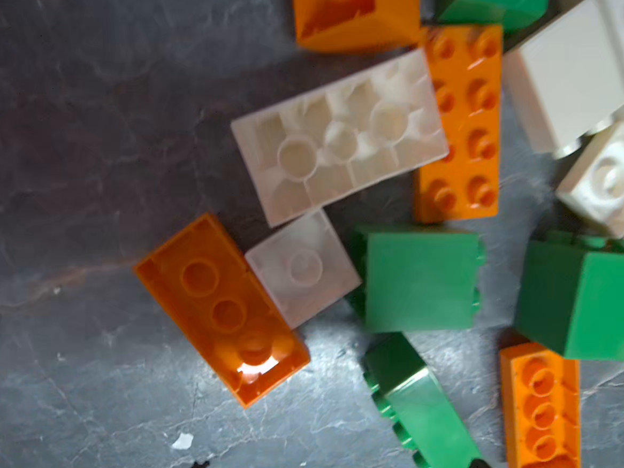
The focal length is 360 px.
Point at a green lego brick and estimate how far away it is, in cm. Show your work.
Position in the image: (586, 284)
Endpoints: (574, 359), (596, 237)
Apparent size = √((596 - 574)² + (359 - 237)²) = 124 px
Physical size ≈ 4.3 cm
Distance = focal length × physical size / apparent size = 360 × 4.3 / 124 = 12.5 cm
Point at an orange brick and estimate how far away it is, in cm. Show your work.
Position in the image: (197, 277)
Endpoints: (171, 239), (278, 384)
Apparent size = √((278 - 171)² + (384 - 239)²) = 180 px
Physical size ≈ 6.3 cm
Distance = focal length × physical size / apparent size = 360 × 6.3 / 180 = 12.6 cm
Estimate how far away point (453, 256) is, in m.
0.119
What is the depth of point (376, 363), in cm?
14.5
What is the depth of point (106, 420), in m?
0.146
